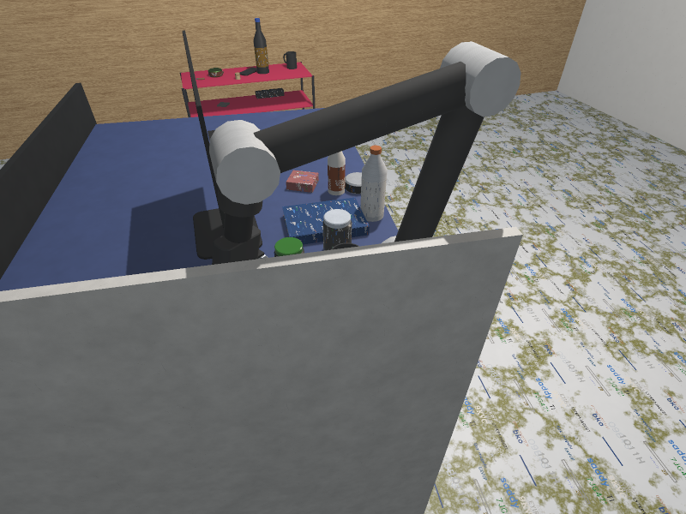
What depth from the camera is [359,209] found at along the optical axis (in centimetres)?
119.6

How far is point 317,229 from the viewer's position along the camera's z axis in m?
1.123

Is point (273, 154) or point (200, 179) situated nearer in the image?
point (273, 154)

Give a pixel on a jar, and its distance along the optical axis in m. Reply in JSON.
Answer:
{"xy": [336, 228], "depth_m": 1.015}

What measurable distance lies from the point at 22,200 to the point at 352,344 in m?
1.049

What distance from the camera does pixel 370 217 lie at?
3.919 feet

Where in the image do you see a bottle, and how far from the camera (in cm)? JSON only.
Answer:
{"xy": [373, 186], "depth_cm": 112.8}

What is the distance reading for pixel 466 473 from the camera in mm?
1498

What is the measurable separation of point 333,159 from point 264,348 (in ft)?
2.404

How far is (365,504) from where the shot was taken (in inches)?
45.94

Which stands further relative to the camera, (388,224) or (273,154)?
(388,224)

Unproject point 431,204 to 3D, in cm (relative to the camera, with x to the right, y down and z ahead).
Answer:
(15.0, -8.9, 70.5)

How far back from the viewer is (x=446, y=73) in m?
0.582

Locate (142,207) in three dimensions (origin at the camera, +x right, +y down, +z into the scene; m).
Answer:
(-0.602, -0.148, 1.254)

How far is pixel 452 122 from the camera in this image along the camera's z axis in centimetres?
63.1

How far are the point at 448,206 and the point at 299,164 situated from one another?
2.391 metres

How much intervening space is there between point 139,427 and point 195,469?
200 millimetres

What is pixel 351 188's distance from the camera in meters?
1.306

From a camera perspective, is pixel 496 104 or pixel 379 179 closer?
pixel 496 104
